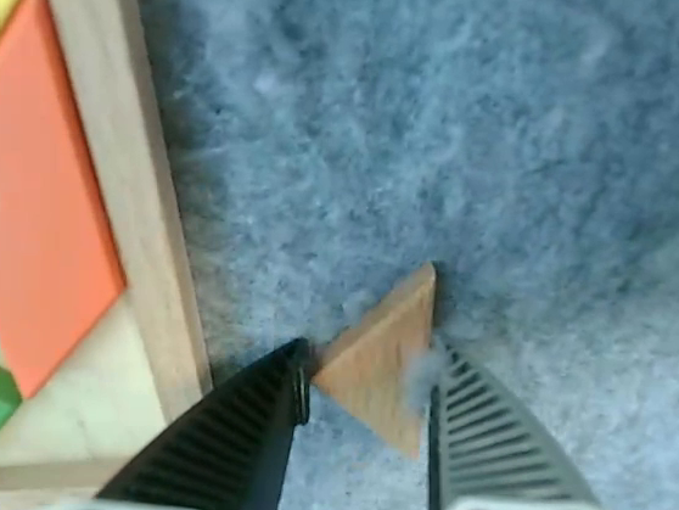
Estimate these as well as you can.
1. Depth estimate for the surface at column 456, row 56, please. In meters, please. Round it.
The surface at column 456, row 56 sits about 0.09 meters away.
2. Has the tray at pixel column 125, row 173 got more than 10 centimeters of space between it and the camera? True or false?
False.
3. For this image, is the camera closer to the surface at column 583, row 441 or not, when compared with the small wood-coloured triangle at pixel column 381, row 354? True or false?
False.
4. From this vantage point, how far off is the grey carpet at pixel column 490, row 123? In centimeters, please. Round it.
9 centimeters, roughly.
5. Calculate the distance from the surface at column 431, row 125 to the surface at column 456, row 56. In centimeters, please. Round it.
That's roughly 1 centimeter.
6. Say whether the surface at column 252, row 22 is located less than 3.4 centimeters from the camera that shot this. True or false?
False.
